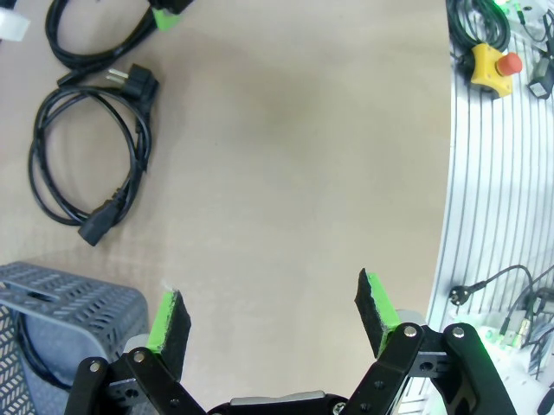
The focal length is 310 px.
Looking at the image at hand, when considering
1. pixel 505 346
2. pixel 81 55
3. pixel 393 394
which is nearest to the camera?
pixel 393 394

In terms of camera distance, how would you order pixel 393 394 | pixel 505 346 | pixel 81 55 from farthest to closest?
pixel 505 346, pixel 81 55, pixel 393 394

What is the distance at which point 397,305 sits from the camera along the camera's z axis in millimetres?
323

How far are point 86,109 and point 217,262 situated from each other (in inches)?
8.61

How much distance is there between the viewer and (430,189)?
1.039 ft

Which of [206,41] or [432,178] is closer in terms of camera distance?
[206,41]

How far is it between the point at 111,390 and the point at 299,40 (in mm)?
330

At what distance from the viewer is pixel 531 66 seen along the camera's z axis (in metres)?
0.468

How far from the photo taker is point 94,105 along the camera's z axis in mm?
284

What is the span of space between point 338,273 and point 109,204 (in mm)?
235

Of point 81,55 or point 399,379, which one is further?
point 81,55

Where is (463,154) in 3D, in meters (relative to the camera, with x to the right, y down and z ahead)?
(0.317, -0.099, 0.467)

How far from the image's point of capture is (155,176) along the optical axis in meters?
0.294

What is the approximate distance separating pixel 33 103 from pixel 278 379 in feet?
1.421

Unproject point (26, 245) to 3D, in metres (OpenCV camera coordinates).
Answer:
(-0.300, 0.040, 0.287)

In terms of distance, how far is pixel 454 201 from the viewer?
0.470 m

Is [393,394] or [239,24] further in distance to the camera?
[239,24]

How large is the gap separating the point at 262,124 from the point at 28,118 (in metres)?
0.283

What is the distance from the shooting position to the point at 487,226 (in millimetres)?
480

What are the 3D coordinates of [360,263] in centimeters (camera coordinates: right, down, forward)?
(8.5, 5.3, 31.6)

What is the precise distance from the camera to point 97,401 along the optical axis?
70mm

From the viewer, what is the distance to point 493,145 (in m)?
0.472

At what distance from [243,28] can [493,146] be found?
1.553ft
